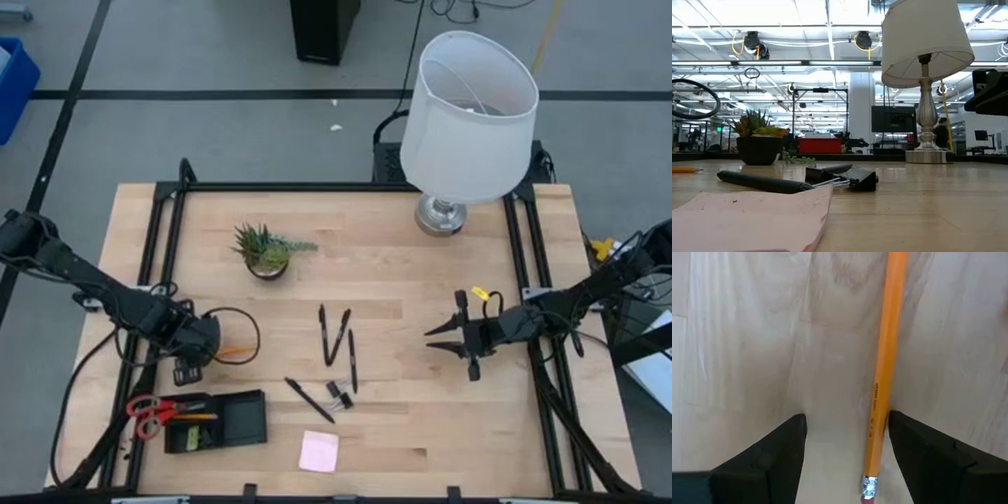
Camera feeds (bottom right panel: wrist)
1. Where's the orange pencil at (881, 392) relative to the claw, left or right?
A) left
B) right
B) right
